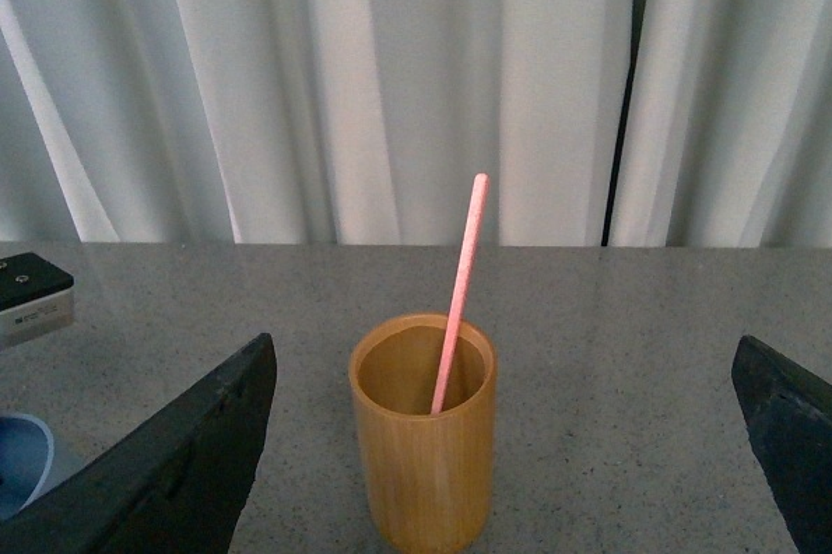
[request] Looking down the gripper's axis, how far ahead of the tips is the cup near [427, 463] (mm)? Format: JSON
[reply] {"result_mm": 112}
[request] What translation, sideways and vertical only, points the jaws at the cup near [427, 463] (mm)? Format: JSON Use signs: + is right and down.
[reply] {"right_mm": -19, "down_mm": 182}
